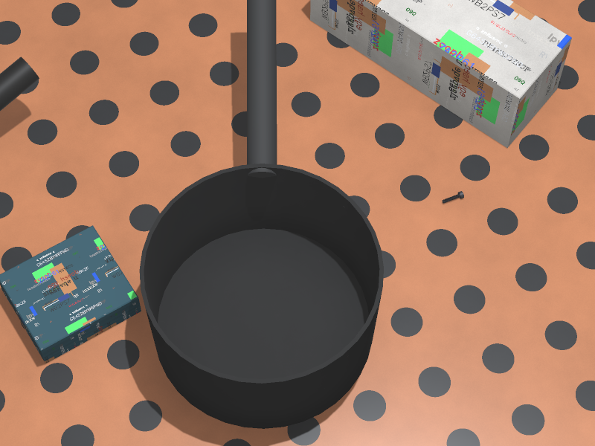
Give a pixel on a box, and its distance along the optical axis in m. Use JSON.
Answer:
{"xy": [69, 293], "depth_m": 1.117}

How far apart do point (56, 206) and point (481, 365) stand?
0.35 meters

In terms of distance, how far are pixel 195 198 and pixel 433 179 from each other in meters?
0.21

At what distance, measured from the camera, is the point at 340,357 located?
1022 mm

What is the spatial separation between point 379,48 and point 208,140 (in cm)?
15.8

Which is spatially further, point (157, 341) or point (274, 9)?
point (274, 9)

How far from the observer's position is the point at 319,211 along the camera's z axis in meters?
1.12

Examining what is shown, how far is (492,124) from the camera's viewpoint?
119.5 centimetres

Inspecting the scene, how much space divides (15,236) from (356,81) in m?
0.30

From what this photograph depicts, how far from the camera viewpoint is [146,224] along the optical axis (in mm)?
1174

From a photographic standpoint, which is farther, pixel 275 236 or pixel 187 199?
pixel 275 236

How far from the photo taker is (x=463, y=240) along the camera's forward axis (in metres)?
1.17

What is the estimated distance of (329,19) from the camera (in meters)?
1.24

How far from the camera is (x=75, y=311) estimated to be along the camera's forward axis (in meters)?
1.11

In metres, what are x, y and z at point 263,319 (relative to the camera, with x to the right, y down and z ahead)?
(-0.025, 0.072, 1.132)

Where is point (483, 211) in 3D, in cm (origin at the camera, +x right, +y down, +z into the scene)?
(14.6, -0.9, 118.1)

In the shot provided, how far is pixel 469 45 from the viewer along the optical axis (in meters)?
1.16
